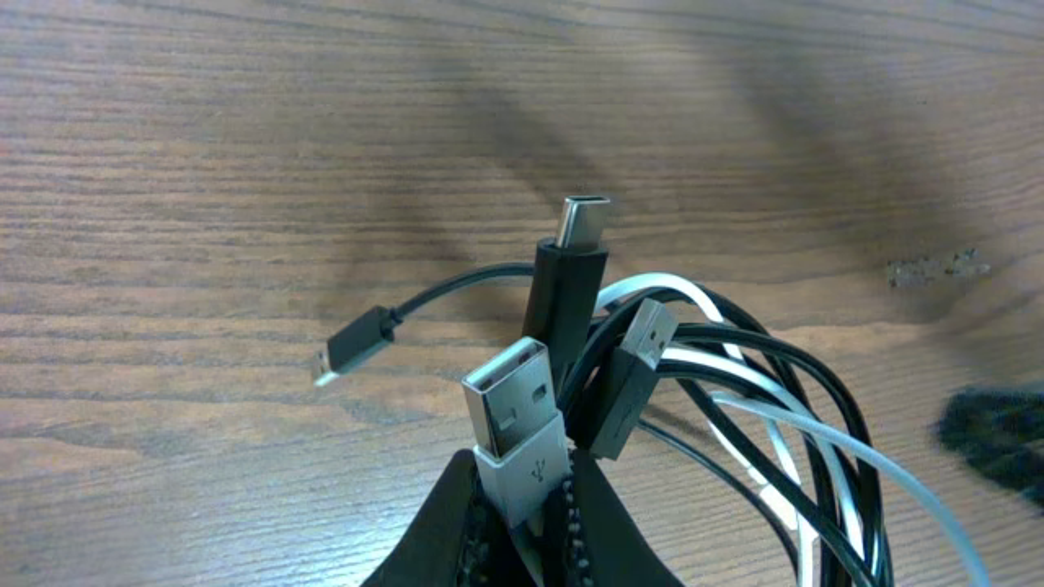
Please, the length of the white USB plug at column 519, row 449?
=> ~2.5 cm
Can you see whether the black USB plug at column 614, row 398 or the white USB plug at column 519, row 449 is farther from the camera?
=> the black USB plug
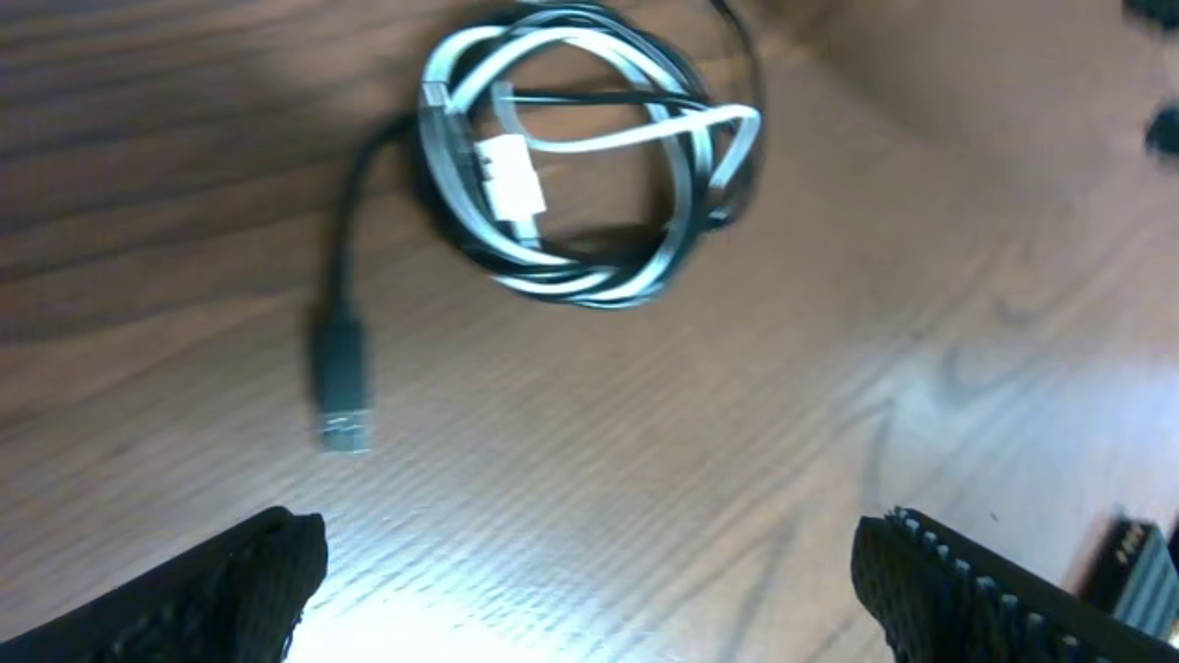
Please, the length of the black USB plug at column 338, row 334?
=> ~4.3 cm
